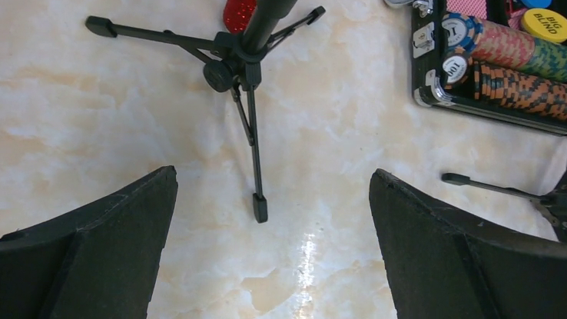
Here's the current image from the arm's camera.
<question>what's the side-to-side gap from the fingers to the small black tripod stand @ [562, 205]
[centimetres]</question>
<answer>27.7 cm right</answer>
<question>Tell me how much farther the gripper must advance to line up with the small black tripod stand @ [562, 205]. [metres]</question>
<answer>0.068 m</answer>
